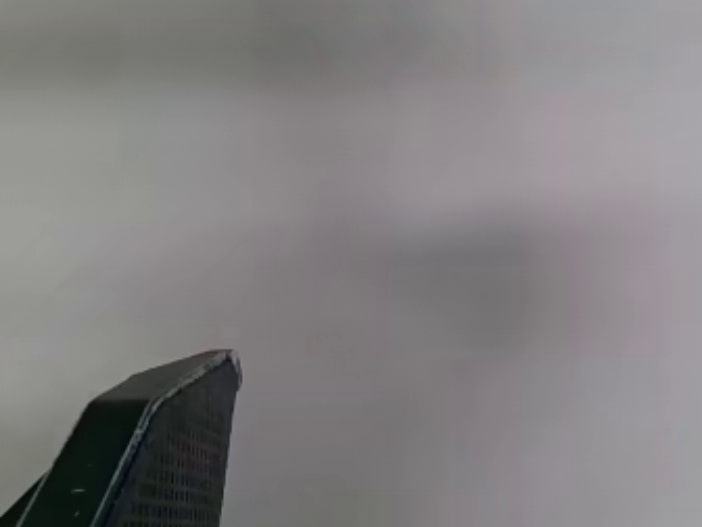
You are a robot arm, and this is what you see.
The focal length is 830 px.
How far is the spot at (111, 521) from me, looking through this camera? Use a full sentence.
In this image, the depth of the spot at (111, 521) is roughly 63 mm.
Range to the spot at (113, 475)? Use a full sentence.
Along the camera's viewing axis, the spot at (113, 475) is 66 mm out.
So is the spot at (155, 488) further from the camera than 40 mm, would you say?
Yes
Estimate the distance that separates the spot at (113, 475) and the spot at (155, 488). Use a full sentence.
As the crow flies, the spot at (113, 475) to the spot at (155, 488) is 6 mm.
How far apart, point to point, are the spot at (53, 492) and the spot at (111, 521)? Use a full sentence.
The segment joining the spot at (53, 492) and the spot at (111, 521) has a length of 6 mm.
